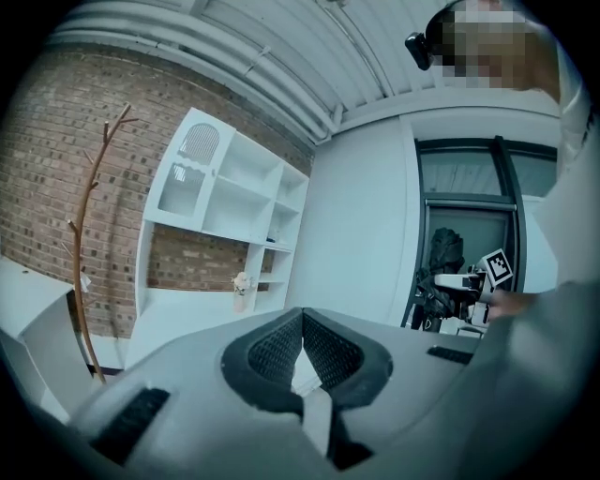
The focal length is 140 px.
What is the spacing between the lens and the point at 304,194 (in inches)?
46.43

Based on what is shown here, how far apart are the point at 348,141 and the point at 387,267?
1370 millimetres

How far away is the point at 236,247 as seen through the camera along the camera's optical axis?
109.5cm

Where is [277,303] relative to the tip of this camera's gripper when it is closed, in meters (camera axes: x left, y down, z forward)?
(0.196, 0.483, 1.016)

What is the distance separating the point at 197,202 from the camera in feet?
1.994

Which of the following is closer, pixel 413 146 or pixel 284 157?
pixel 413 146

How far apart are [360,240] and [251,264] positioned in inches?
33.76

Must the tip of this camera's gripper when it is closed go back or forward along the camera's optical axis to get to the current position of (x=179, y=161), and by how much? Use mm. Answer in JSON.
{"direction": "forward", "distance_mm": 405}

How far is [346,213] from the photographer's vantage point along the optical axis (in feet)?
3.977

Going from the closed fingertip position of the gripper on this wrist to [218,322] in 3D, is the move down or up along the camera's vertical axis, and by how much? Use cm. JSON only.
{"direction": "down", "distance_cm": 42.8}

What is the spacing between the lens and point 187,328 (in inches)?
21.06

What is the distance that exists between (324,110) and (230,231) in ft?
5.513

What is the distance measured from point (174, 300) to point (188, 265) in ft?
0.845

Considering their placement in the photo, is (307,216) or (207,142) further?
(307,216)

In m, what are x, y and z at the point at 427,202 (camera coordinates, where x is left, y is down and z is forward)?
(-1.093, -0.313, 0.942)

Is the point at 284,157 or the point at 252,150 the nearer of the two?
the point at 252,150

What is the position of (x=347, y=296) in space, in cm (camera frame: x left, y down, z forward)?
(-38.1, 45.5, 105.2)

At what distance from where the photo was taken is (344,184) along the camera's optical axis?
1281 mm

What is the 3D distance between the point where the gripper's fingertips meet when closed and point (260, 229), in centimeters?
91.6

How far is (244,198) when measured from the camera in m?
0.991

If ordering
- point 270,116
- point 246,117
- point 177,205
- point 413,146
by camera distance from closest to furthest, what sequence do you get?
point 177,205 → point 413,146 → point 246,117 → point 270,116

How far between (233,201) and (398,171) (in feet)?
4.314

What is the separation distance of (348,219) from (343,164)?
622 millimetres

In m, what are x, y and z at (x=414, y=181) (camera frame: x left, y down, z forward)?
(-0.853, -0.432, 0.834)

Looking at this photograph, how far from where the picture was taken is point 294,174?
111.3 cm

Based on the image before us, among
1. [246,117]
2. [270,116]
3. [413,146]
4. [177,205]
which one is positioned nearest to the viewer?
[177,205]

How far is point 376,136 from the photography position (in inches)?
44.04
